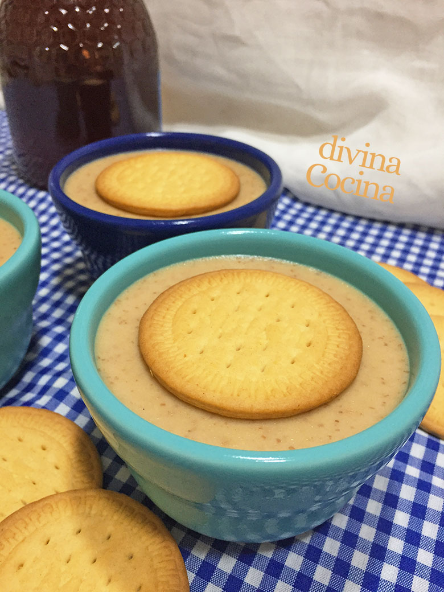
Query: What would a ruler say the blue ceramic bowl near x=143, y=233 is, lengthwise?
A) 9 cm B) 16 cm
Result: A
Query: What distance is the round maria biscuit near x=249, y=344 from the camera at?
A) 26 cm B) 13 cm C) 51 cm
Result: A
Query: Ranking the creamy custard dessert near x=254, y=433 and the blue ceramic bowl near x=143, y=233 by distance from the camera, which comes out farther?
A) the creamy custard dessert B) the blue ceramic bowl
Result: B
